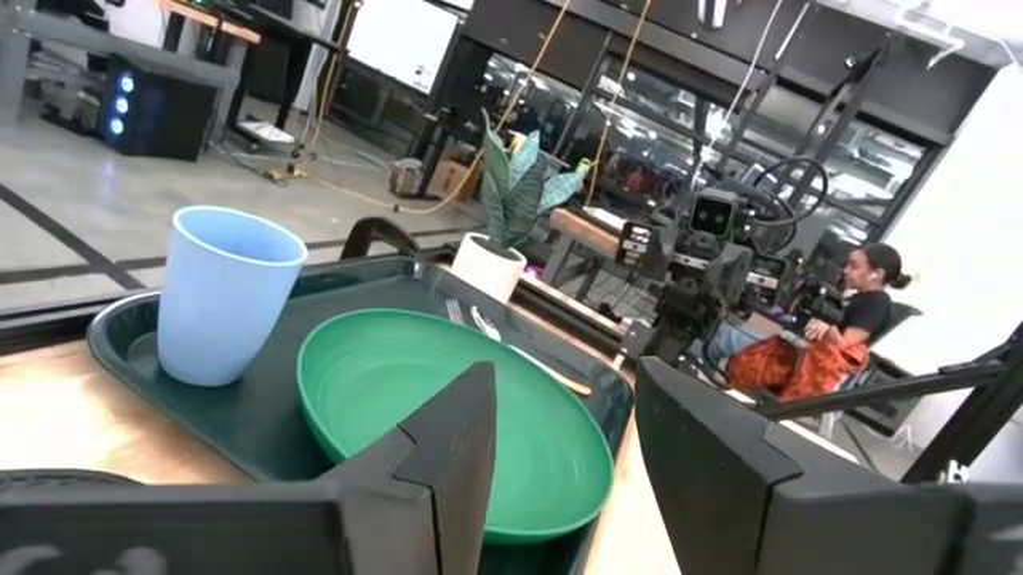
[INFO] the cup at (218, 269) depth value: 29.8 cm
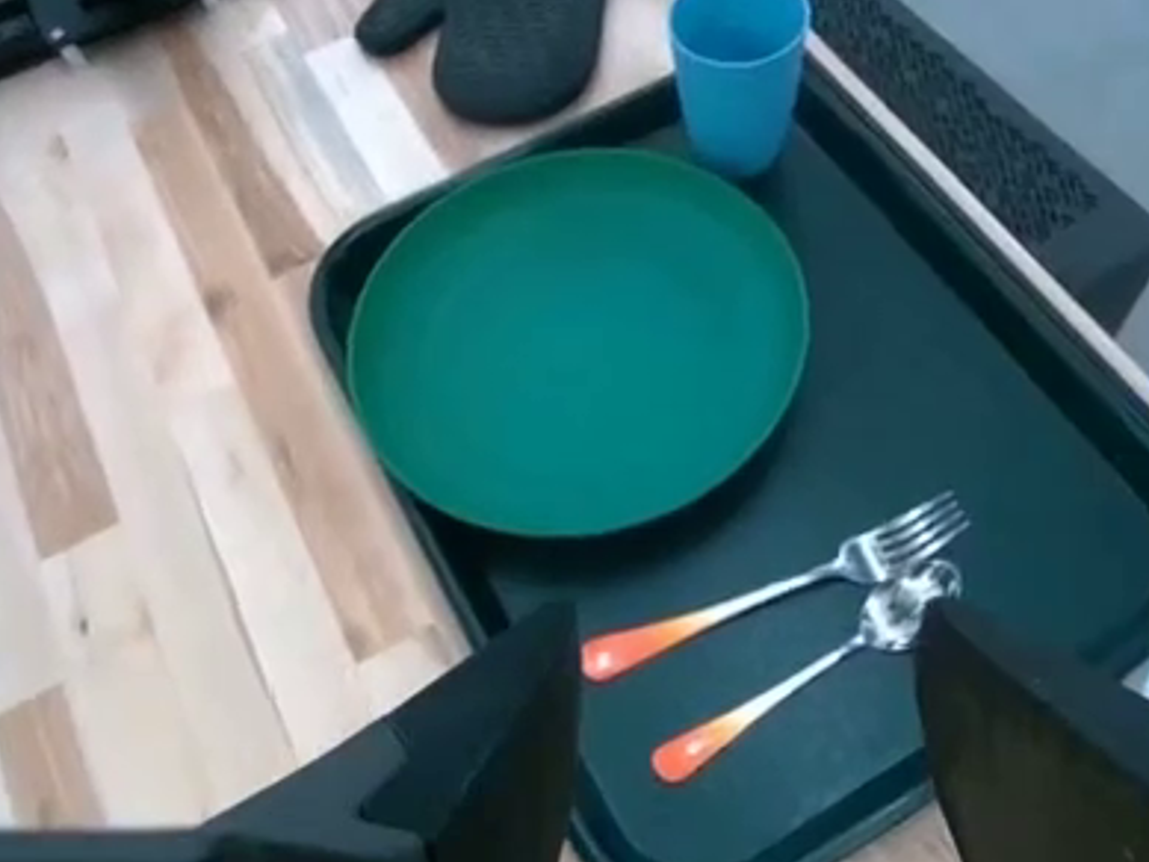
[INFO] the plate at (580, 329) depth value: 56.3 cm
